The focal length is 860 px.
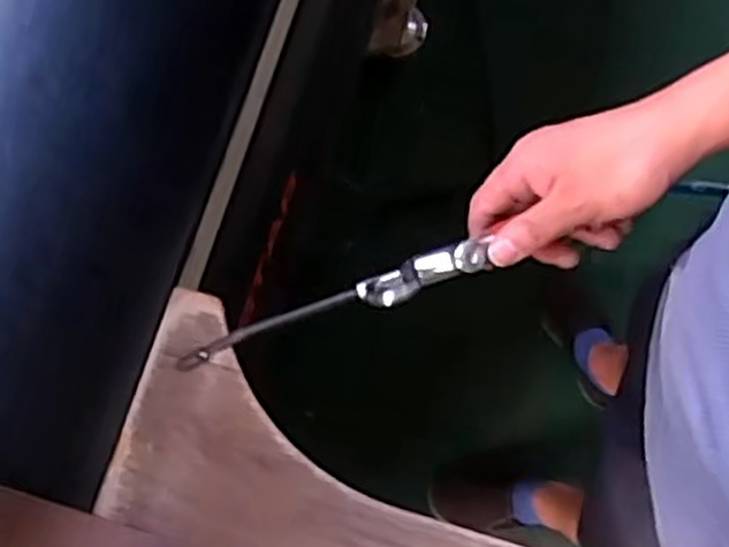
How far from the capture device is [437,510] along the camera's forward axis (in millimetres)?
1475

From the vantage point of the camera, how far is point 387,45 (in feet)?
4.88

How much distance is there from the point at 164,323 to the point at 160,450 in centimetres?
10.0

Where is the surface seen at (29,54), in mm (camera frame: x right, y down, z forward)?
(-294, -190, 749)

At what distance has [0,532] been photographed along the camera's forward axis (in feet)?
2.02

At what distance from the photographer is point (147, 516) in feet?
2.09

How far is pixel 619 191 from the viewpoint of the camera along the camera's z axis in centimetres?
49.3

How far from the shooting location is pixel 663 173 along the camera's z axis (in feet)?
1.60

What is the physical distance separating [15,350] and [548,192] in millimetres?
426

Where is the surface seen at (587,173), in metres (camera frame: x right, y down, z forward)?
(0.128, -0.057, 0.497)

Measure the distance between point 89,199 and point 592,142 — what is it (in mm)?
426

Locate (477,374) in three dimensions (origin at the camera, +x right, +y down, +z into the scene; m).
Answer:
(0.198, 0.182, 1.520)

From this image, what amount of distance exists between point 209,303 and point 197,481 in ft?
0.46

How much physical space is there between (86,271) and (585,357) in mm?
951

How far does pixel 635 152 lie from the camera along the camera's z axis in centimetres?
48.7

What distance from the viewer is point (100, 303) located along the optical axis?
700 mm

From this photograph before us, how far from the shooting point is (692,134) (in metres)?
0.48
